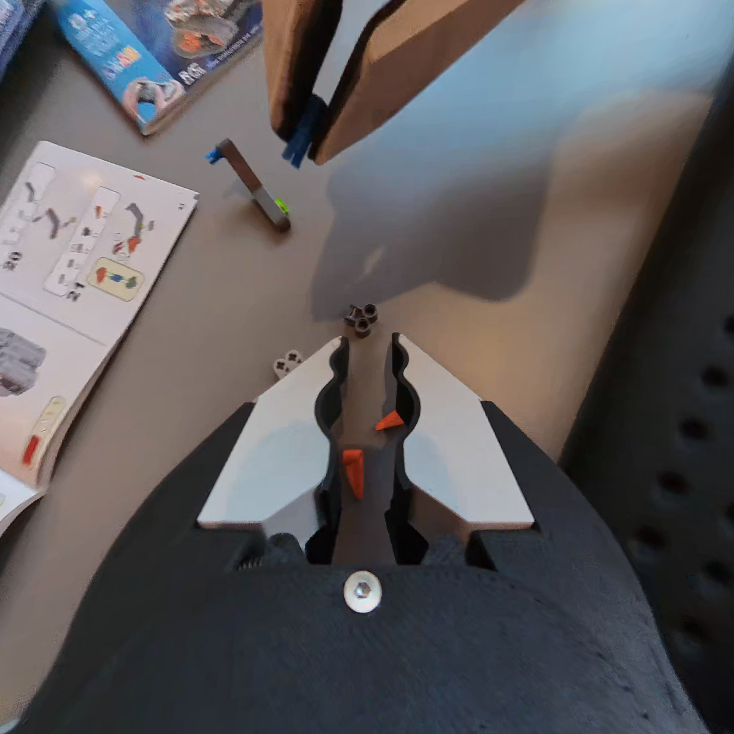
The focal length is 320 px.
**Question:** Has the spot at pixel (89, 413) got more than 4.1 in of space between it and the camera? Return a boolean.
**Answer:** true

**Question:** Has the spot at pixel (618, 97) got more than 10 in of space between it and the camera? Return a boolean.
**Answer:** false

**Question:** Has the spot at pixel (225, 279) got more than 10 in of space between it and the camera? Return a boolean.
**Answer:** false

